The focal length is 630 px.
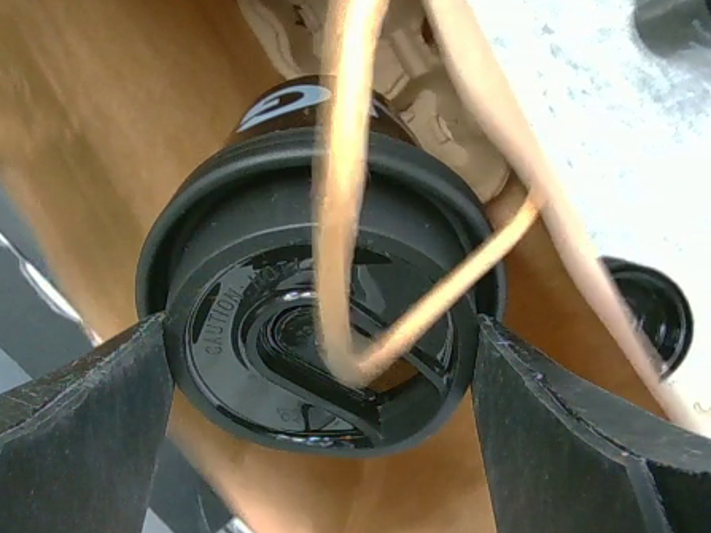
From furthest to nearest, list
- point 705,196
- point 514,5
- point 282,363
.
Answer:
1. point 705,196
2. point 514,5
3. point 282,363

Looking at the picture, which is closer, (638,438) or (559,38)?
(638,438)

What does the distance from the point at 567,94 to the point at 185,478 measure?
0.41 m

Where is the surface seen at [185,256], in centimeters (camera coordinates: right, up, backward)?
(-3.6, 0.2, -13.2)

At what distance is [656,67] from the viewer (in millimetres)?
495

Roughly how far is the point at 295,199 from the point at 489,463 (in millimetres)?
69

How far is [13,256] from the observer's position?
42.2 centimetres

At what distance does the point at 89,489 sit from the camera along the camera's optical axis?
0.329 feet

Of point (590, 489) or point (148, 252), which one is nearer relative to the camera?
point (590, 489)

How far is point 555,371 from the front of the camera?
0.354ft

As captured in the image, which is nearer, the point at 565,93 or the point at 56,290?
the point at 56,290

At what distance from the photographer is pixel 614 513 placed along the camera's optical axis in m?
0.07

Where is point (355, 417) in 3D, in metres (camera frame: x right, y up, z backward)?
(0.000, -0.036, -0.150)

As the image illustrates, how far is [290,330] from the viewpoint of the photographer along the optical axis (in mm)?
140

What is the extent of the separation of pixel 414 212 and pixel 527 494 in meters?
0.06

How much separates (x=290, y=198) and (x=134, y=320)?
3.03 inches

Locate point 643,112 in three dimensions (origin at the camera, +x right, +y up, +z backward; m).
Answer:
(0.229, 0.123, -0.497)

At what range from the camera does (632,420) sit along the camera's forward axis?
0.09 meters

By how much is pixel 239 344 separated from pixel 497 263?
0.197ft

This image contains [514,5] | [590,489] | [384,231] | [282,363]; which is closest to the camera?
[590,489]

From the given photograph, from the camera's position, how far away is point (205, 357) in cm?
14.1

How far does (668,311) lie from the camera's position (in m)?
0.46
